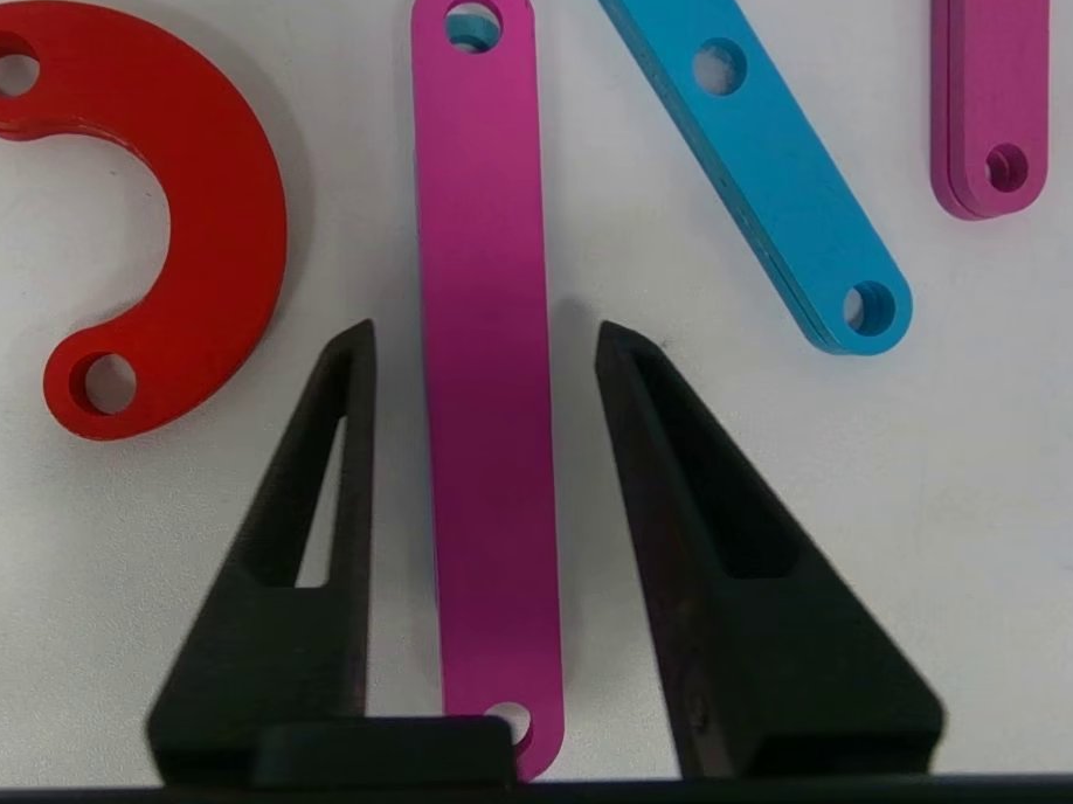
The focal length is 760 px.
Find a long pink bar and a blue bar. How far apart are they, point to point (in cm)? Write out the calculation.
Long pink bar: at (485, 347), depth ~ 12.1 cm
Blue bar: at (752, 150), depth ~ 13.0 cm
Offset across the image ~ 5.8 cm
Depth offset = 13.0 - 12.1 = 0.9 cm
Total distance = sqrt(offset across the image**2 + depth offset**2) = sqrt(5.8**2 + 0.9**2) = 5.9 cm
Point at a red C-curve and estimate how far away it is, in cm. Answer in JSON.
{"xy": [185, 221], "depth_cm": 11.8}
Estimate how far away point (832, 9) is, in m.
0.140
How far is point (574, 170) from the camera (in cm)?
13.3
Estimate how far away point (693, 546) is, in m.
0.081
